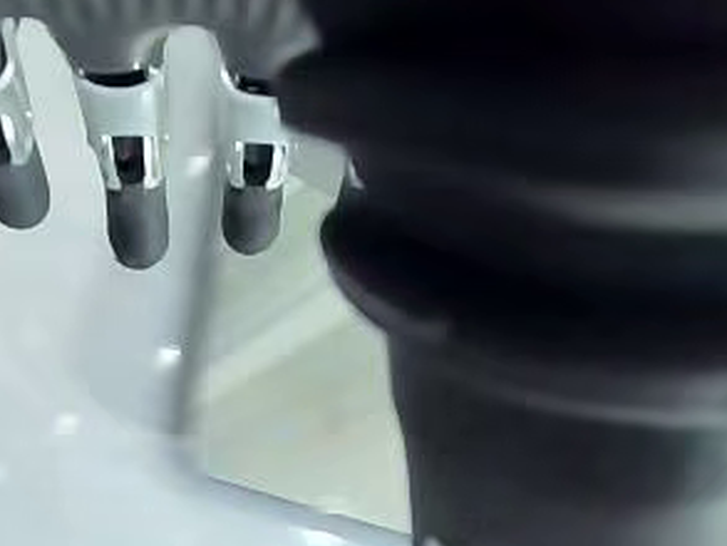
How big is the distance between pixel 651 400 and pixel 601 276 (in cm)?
1.1

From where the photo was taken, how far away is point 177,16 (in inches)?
3.24

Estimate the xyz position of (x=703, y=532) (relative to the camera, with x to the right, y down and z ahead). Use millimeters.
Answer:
(30, 24, 73)

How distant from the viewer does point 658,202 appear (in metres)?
0.06

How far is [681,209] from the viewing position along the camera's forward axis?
2.27 inches

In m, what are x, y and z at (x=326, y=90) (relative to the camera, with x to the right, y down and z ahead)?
(-0.003, -0.015, 0.065)

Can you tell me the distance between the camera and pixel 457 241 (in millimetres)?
68

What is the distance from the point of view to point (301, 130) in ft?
0.23

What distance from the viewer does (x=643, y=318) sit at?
0.06 meters

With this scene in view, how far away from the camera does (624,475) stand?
7.1 cm

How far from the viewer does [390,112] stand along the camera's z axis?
6.2 cm

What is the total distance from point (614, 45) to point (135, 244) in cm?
14.8

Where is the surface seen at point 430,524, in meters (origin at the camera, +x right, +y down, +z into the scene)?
(0.007, 0.028, 0.085)

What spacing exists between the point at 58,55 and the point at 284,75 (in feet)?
0.62

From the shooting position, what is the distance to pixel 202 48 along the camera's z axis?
0.27m

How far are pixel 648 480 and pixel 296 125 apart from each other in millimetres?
44
